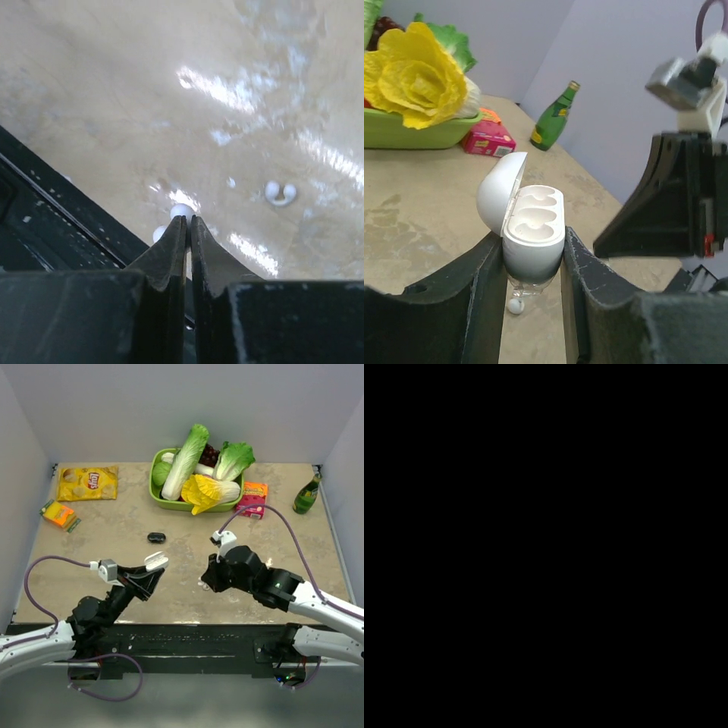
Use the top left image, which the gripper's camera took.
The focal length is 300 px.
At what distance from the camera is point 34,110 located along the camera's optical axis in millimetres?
392

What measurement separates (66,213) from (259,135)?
0.813 ft

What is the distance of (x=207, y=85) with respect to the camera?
1.013 ft

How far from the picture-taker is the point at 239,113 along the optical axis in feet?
0.971

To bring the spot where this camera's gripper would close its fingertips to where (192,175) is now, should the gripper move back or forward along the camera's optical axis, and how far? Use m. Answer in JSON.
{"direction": "forward", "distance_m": 0.162}

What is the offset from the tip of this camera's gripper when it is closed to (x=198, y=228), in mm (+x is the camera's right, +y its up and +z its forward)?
(3, 1, -27)

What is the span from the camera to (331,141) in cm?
26.4

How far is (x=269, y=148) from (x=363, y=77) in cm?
10.1

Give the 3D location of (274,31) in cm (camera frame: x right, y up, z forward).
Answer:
(8.9, 14.6, 28.6)

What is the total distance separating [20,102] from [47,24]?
0.349ft

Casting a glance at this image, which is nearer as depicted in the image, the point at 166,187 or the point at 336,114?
the point at 336,114

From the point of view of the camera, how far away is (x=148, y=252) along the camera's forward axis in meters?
0.096

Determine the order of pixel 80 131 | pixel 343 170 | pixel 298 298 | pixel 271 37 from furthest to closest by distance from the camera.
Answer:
pixel 80 131, pixel 271 37, pixel 343 170, pixel 298 298

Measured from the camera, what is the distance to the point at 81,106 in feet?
1.199

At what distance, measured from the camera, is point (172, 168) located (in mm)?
320

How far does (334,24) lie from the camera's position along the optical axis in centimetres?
26.7

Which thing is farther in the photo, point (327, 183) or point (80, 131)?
point (80, 131)

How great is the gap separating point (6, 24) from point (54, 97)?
139mm

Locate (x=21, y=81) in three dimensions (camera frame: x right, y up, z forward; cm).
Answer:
(-21.3, 13.4, 40.2)

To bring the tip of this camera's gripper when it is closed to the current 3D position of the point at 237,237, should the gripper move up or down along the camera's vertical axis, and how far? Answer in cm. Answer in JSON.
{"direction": "down", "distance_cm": 3.5}

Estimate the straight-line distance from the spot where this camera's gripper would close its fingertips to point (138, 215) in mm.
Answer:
191

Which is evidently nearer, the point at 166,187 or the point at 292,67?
the point at 292,67

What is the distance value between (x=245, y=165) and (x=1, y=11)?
0.401m

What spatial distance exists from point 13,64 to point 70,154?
160 millimetres

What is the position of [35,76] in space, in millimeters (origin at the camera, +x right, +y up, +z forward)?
(-191, 137, 394)

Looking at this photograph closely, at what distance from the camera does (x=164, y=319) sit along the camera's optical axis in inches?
2.03

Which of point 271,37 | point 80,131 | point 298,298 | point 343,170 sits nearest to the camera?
point 298,298
